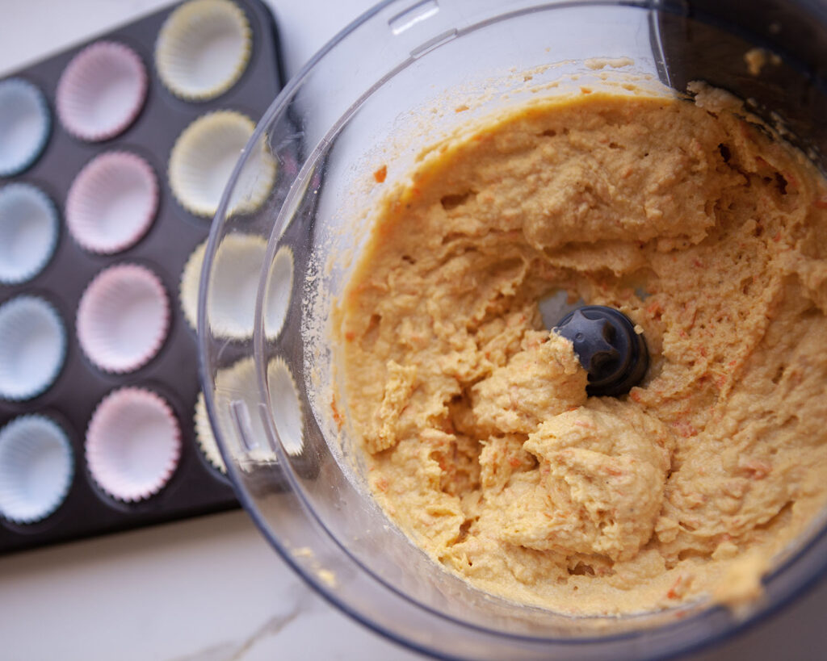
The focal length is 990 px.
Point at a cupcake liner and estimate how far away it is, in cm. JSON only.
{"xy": [132, 444], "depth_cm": 60.7}
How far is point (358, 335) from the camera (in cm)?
52.5
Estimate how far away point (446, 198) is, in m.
0.528
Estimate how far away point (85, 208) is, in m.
0.625
